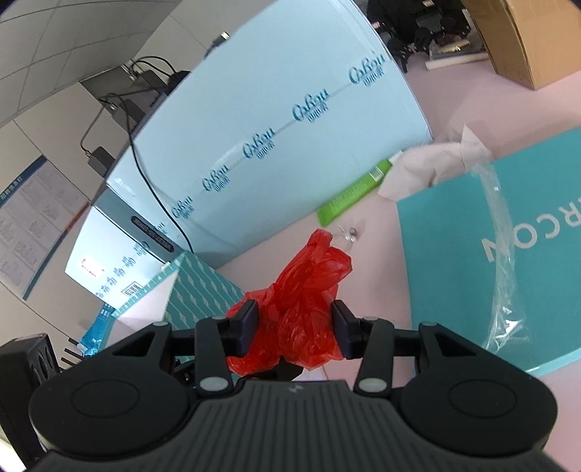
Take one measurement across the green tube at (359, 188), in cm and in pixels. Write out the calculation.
Actual span ≈ 13.0 cm
Edges: (318, 220), (391, 164)
Span in the image = √((391 - 318)² + (220 - 164)²) = 92 px
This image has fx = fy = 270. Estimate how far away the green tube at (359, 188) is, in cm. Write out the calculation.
Distance = focal length × actual span / span in the image = 270 × 13.0 / 92 = 38.2 cm
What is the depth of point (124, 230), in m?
0.453
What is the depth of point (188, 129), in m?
0.326
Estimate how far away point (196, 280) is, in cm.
32.3
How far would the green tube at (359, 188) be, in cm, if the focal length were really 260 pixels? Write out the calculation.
Distance = focal length × actual span / span in the image = 260 × 13.0 / 92 = 36.7 cm
